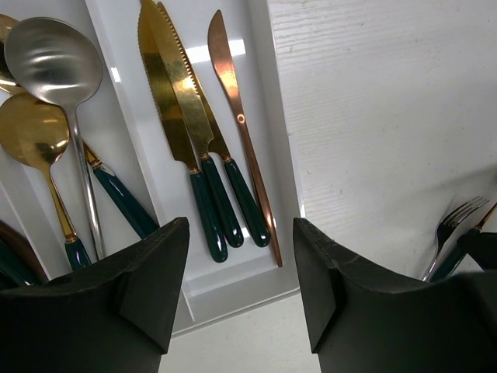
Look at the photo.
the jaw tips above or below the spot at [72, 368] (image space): Above.
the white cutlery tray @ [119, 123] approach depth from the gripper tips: 0.09 metres.
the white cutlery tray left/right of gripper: Left.
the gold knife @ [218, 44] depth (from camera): 0.22 metres.
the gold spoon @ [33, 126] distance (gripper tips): 0.15 metres.
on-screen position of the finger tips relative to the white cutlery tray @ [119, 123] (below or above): Below.
